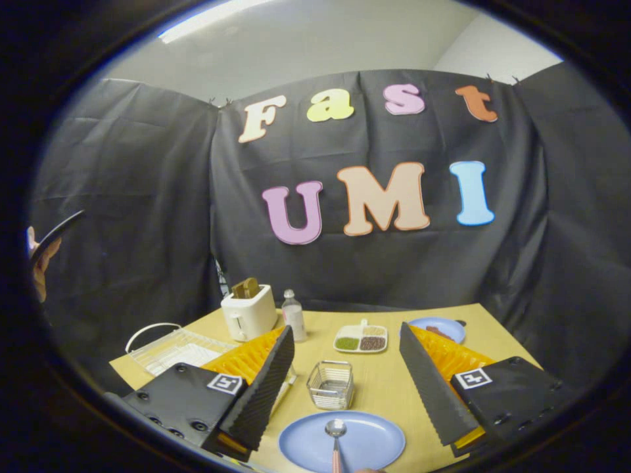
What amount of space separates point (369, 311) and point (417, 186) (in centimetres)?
64.4

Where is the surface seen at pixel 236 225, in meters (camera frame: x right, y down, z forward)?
(-0.431, -0.074, 1.113)

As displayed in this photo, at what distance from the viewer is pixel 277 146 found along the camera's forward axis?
3.323ft

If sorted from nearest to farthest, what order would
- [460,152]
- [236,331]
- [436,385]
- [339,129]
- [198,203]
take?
1. [436,385]
2. [236,331]
3. [460,152]
4. [339,129]
5. [198,203]

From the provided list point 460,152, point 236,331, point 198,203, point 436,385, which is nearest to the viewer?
point 436,385

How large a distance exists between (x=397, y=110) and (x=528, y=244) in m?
0.912

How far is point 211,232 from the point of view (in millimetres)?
1170

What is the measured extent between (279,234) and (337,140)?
1.877 feet

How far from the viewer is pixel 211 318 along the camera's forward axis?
824 mm

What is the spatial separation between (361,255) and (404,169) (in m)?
0.452

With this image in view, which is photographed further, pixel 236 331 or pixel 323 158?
pixel 323 158

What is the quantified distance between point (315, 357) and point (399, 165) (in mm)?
856

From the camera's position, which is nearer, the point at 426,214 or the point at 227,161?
the point at 426,214

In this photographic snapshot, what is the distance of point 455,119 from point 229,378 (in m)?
1.130

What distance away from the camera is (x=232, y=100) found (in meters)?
1.153

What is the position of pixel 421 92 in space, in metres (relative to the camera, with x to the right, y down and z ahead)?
(0.475, -0.833, 0.727)

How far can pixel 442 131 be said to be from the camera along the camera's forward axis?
71.7cm

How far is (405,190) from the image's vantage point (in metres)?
0.796

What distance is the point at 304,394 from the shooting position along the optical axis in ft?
1.202

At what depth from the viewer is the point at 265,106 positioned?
41.09 inches

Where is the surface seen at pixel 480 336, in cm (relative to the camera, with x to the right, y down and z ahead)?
(47.3, 33.7, 42.6)

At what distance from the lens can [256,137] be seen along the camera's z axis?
1.064m

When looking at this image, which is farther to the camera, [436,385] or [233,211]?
[233,211]
